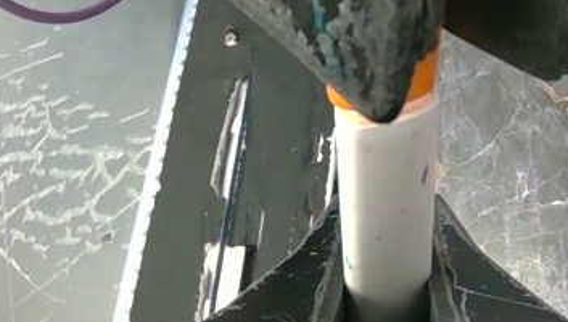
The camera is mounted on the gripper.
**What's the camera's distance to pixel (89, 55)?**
Looking through the camera, pixel (89, 55) is about 50.7 centimetres away.

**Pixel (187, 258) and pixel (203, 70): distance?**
Taking depth into account, pixel (187, 258) and pixel (203, 70) are 11.8 centimetres apart.

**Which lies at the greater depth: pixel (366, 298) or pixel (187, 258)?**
In terms of distance to the camera, between pixel (366, 298) and pixel (187, 258) the larger belongs to pixel (187, 258).

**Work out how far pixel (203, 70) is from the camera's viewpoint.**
Pixel (203, 70) appears at a camera distance of 42.7 centimetres.

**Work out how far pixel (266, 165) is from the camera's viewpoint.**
From the viewpoint of this photo, pixel (266, 165) is 36.9 centimetres away.

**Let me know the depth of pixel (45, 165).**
Pixel (45, 165) lies at roughly 48.0 centimetres from the camera.

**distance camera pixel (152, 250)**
Along the camera's viewing axis, pixel (152, 250) is 38.8 centimetres out.

